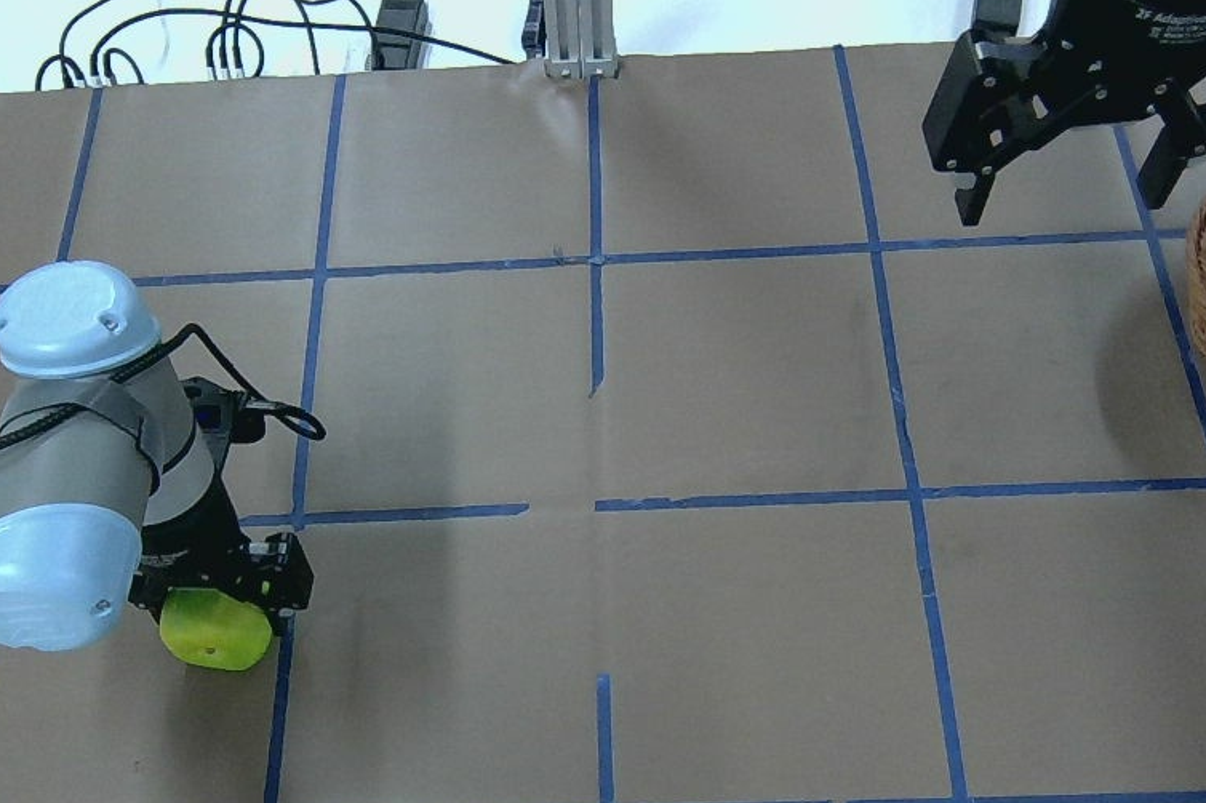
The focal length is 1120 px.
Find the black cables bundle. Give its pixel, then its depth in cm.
(232, 29), 118.6 cm
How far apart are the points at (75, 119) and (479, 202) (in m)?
0.421
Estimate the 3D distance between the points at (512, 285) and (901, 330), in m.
0.334
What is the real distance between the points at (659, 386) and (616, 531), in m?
0.138
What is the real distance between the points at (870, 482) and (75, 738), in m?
0.634
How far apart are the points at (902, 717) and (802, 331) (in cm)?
33.4
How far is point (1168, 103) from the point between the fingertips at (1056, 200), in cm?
8.5
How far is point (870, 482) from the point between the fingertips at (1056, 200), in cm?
33.7
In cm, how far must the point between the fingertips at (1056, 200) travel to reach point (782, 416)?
35.5
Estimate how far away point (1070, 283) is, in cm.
94.4
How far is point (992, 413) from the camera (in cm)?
90.2
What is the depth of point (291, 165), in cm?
104.3
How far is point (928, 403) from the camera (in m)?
0.905
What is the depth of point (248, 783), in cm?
80.9
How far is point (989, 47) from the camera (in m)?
0.478
